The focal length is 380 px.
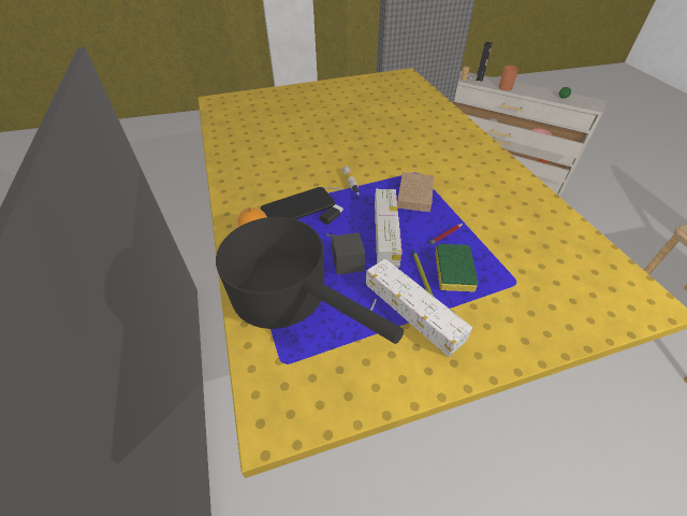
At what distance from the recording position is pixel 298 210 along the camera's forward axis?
0.808 metres

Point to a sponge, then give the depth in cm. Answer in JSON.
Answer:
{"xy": [455, 268], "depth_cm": 66.9}

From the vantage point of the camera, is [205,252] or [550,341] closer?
[550,341]

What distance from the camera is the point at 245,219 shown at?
72.5cm

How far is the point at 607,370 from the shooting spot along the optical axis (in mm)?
1523

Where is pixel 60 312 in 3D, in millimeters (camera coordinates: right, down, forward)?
(-468, 90, 627)

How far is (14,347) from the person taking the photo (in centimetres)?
50.1

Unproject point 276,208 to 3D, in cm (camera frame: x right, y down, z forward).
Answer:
(-14.4, -10.7, 81.4)

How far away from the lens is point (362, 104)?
1164mm

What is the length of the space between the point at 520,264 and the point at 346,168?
1.440ft

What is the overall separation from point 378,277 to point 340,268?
0.257ft

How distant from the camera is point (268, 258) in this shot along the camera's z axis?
0.718 meters

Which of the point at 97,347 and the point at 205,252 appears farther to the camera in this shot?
the point at 205,252

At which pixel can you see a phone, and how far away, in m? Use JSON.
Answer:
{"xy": [300, 204], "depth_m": 0.820}

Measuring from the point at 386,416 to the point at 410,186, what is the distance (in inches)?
19.71

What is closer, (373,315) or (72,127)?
(373,315)

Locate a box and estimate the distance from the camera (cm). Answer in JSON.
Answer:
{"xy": [415, 191], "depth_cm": 82.5}

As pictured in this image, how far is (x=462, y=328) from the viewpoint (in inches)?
22.36

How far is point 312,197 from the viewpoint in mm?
838

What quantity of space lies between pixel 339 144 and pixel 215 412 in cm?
108.0
